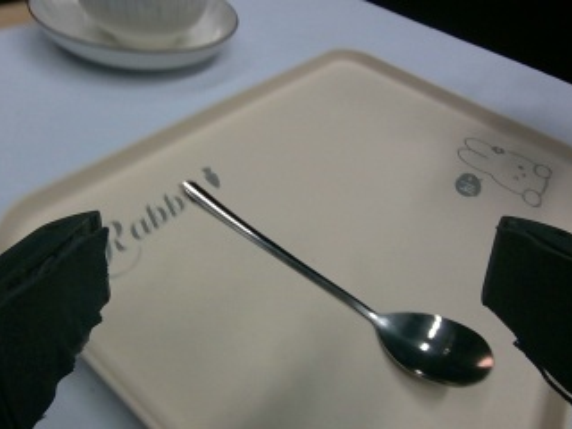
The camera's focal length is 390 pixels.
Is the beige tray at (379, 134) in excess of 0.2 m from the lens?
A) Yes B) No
A
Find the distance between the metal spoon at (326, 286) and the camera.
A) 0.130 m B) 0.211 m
B
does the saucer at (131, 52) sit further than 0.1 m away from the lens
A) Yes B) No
A
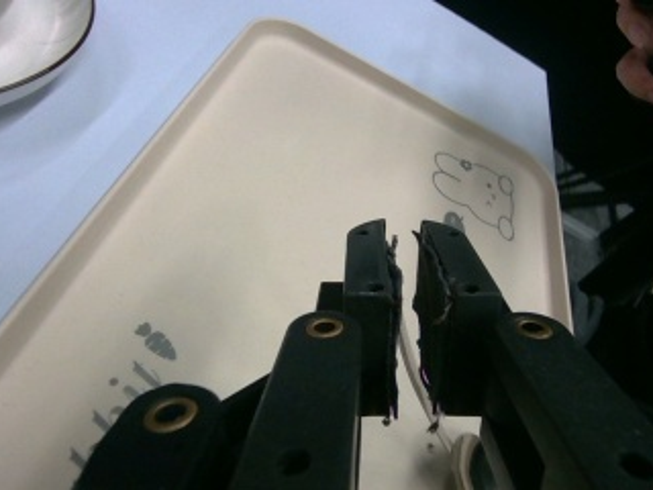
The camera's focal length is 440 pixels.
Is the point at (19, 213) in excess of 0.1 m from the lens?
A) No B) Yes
B
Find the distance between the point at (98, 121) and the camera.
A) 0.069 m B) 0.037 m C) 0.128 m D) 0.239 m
D
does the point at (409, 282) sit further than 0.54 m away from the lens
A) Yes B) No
B
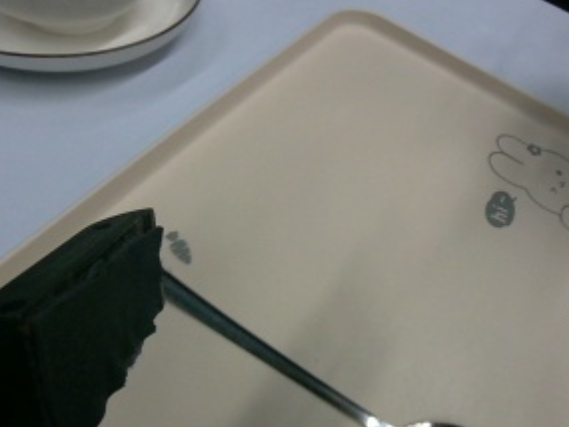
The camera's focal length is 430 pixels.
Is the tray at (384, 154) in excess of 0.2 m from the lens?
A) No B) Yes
B
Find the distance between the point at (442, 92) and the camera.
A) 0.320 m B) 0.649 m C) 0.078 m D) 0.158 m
A
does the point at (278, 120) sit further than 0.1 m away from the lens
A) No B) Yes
B
